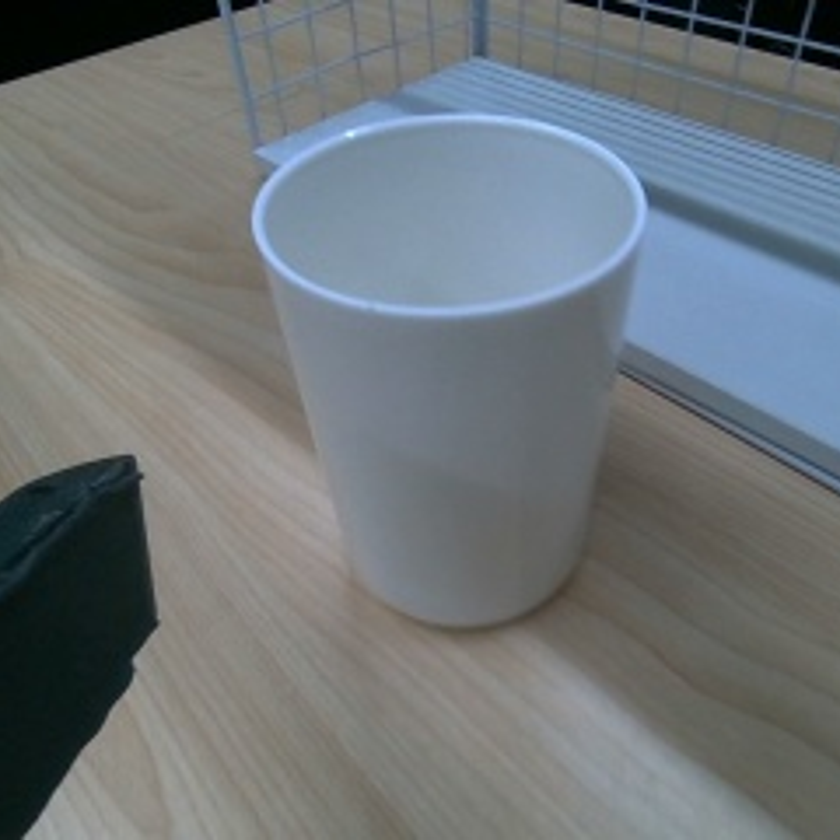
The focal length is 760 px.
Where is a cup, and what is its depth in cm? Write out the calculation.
Location: (446, 225)
Edge pixels: (420, 116), (555, 587)
Apparent size = √((555 − 420)² + (587 − 116)²) = 490 px
True size ≈ 11.5 cm
Depth = focal length × true size ÷ apparent size = 760 × 11.5 ÷ 490 = 17.8 cm
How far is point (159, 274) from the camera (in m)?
0.312
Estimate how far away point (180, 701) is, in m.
0.181
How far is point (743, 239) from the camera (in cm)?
28.3
